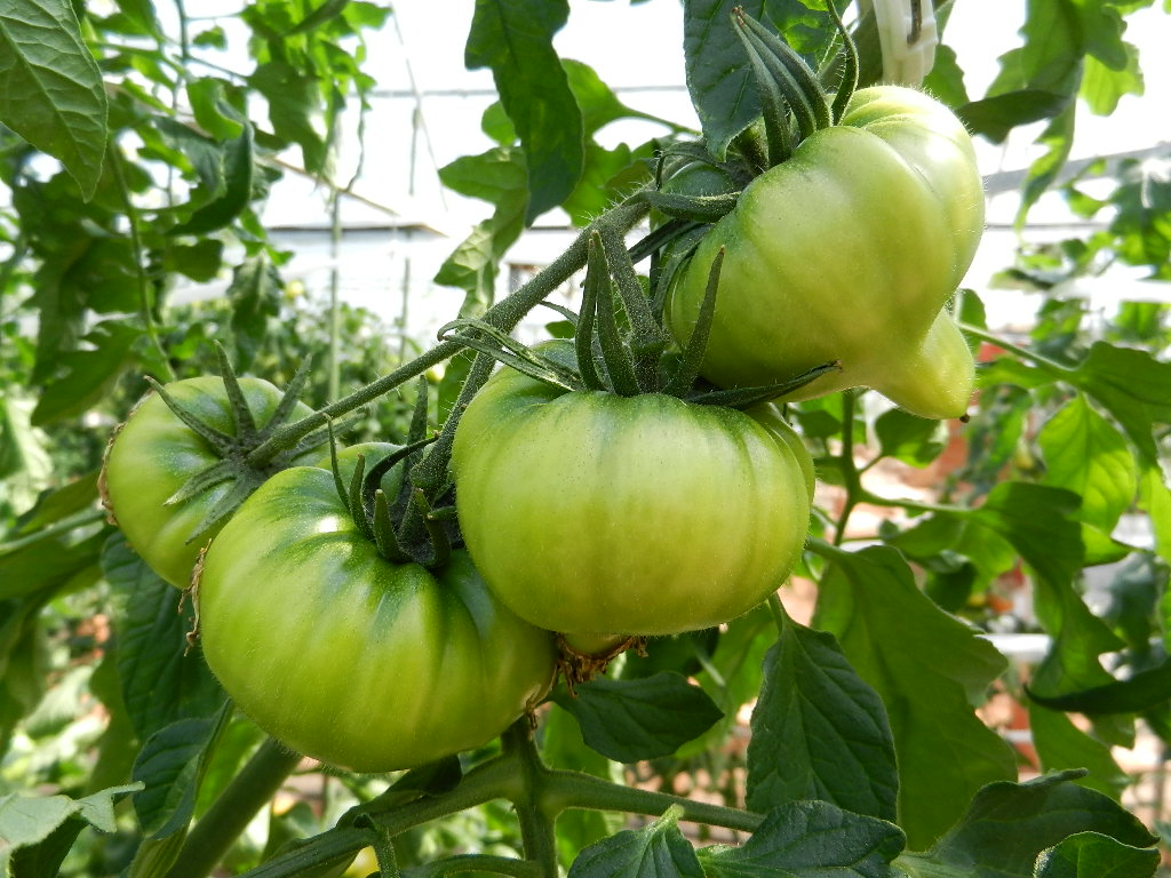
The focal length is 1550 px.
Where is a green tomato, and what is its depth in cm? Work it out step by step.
Position in the image: (624, 508)
Opposite edges: (455, 477), (803, 540)
Span in pixels = sqrt((803 - 455)**2 + (540 - 477)**2) = 354 px
Physical span ~ 7.6 cm
Distance from the camera = focal length * physical span / span in pixels = 1550 * 7.6 / 354 = 33.3 cm
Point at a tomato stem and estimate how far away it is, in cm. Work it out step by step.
Position in the image: (445, 350)
Opposite edges: (252, 462), (648, 206)
Span in pixels = sqrt((648 - 252)**2 + (462 - 206)**2) = 472 px
Physical span ~ 11.8 cm
Distance from the camera = focal length * physical span / span in pixels = 1550 * 11.8 / 472 = 38.8 cm
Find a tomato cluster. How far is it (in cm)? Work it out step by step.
Position in the image: (570, 459)
Opposite edges: (210, 663), (977, 221)
Span in pixels = sqrt((977 - 210)**2 + (663 - 221)**2) = 885 px
Physical span ~ 20.0 cm
Distance from the camera = focal length * physical span / span in pixels = 1550 * 20.0 / 885 = 35.0 cm
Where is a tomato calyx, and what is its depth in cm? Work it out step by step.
Position in the image: (626, 341)
Opposite edges: (439, 330), (833, 369)
Span in pixels = sqrt((833 - 439)**2 + (369 - 330)**2) = 396 px
Physical span ~ 9.0 cm
Distance from the camera = focal length * physical span / span in pixels = 1550 * 9.0 / 396 = 35.2 cm
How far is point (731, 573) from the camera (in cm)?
33.3
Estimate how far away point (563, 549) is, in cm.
32.9
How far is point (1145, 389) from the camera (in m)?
0.57
